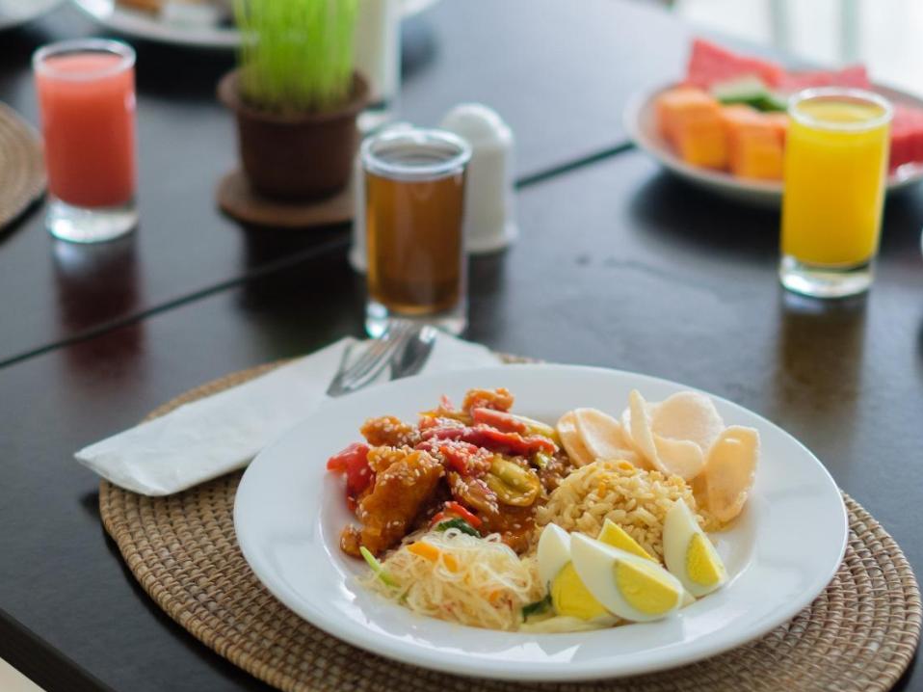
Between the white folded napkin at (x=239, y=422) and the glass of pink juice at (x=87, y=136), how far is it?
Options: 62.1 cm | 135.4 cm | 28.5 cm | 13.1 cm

28.5 cm

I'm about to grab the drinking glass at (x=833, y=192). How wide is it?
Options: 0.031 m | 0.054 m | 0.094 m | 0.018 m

0.054 m

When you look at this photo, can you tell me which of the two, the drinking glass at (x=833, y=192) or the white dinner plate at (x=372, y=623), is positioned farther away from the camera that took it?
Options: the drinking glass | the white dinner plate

the drinking glass

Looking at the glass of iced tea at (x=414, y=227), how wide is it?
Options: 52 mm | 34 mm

52 mm

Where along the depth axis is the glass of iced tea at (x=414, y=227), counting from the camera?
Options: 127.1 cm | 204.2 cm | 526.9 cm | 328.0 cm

127.1 cm

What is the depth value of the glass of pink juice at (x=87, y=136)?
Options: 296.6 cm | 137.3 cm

137.3 cm

